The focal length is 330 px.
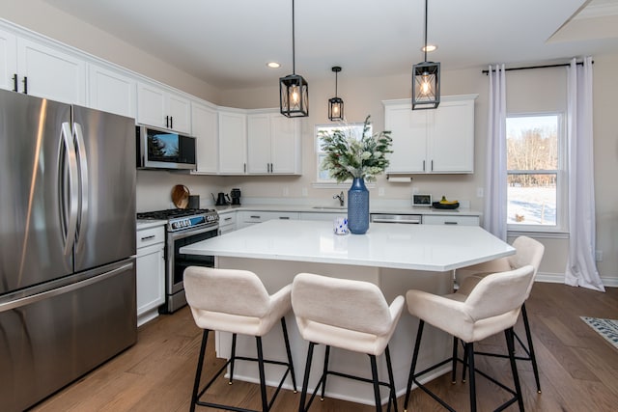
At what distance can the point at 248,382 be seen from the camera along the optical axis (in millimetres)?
2104

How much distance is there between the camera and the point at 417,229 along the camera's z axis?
2512 millimetres

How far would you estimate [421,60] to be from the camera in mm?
3867

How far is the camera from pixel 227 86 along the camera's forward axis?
4965 millimetres

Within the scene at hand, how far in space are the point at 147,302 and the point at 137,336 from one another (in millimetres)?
327

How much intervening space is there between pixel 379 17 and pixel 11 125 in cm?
277

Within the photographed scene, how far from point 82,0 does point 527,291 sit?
12.0 feet

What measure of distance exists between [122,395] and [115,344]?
479 millimetres

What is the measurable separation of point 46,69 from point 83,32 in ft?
3.10

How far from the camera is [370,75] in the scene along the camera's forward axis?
4.48 m

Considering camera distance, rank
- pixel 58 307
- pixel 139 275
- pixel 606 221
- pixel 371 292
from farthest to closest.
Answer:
pixel 606 221
pixel 139 275
pixel 58 307
pixel 371 292

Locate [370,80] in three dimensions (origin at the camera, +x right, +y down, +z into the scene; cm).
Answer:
(84, -171, 457)

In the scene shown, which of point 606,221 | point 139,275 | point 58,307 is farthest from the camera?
point 606,221

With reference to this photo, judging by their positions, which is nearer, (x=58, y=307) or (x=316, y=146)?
(x=58, y=307)

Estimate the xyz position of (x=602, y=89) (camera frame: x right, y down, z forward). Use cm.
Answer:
(339, -135, 387)

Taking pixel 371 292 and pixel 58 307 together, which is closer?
pixel 371 292

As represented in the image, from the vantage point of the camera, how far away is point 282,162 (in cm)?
467

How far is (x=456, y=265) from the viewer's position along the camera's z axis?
1495mm

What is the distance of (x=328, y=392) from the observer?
1.93 metres

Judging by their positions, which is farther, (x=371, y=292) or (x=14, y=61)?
(x=14, y=61)

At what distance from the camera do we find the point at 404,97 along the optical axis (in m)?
4.47

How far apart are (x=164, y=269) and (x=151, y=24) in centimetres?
225

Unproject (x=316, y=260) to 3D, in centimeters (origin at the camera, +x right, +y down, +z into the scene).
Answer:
(4, 26, 164)
